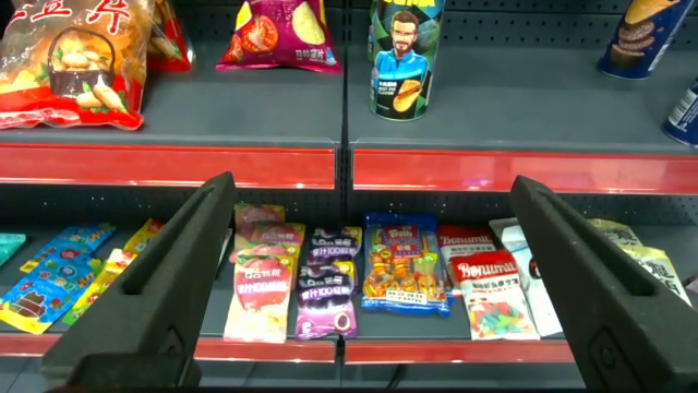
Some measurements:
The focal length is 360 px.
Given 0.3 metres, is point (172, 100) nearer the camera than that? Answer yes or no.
no

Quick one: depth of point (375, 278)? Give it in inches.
26.5

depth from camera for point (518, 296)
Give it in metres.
0.667

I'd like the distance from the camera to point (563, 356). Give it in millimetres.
662

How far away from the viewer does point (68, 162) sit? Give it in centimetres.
35.4

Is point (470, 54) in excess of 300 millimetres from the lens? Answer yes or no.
yes

